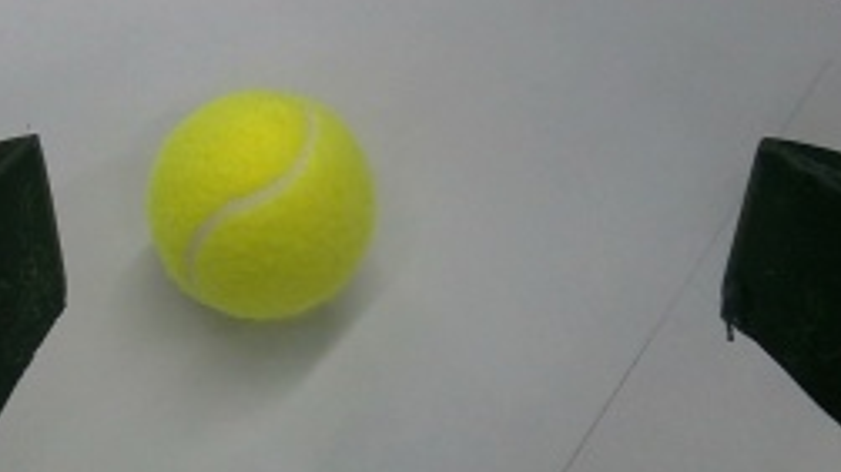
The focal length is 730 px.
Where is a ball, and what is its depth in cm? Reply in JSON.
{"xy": [263, 202], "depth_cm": 18.3}
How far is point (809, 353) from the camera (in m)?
0.081
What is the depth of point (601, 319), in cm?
25.7
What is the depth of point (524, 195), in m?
0.280
